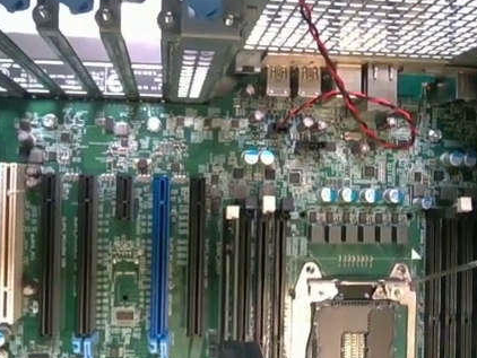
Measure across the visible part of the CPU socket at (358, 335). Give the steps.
Actual size ≈ 8.0 cm
Edges: (286, 334), (416, 336)
Size in the image = √((416 − 286)² + (336 − 334)²) = 130 px
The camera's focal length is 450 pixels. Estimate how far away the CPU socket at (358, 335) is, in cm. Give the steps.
Depth = focal length × actual size / size in the image = 450 × 8.0 / 130 = 27.7 cm
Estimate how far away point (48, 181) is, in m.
0.242
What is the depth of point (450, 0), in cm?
16.3
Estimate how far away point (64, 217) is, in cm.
25.2
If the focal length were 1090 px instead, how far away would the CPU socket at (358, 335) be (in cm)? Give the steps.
Depth = focal length × actual size / size in the image = 1090 × 8.0 / 130 = 67.1 cm
